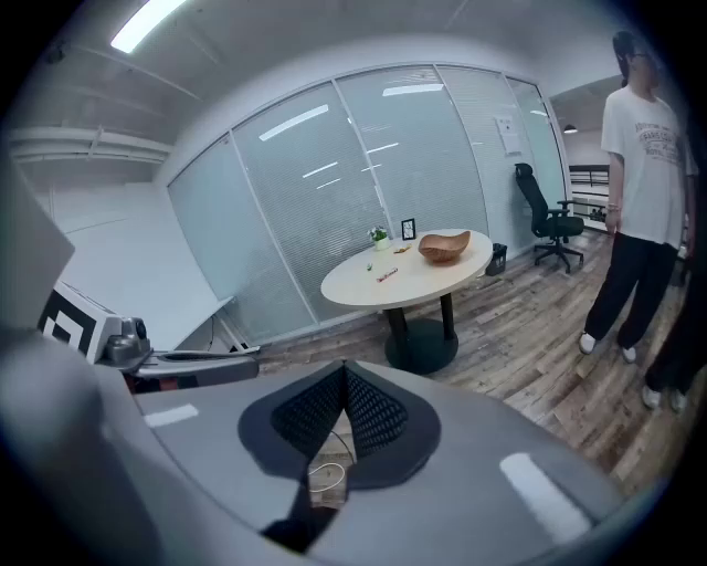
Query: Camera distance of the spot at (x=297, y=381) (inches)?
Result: 2.9
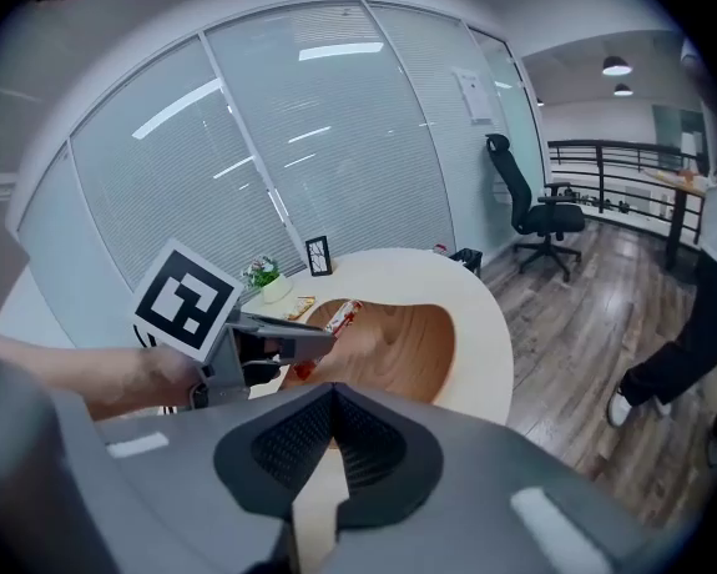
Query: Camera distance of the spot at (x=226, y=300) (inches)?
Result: 4.5
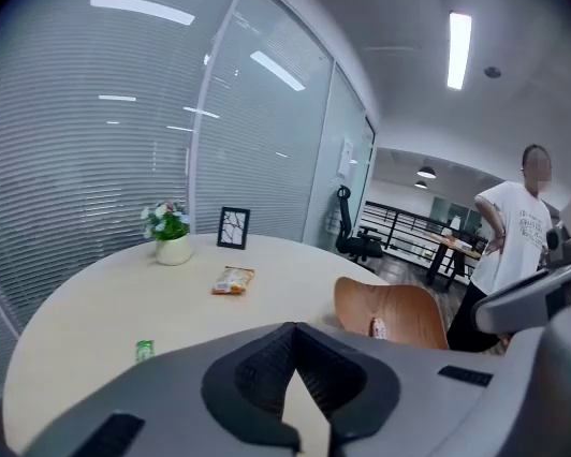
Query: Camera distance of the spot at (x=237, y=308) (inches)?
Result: 12.0
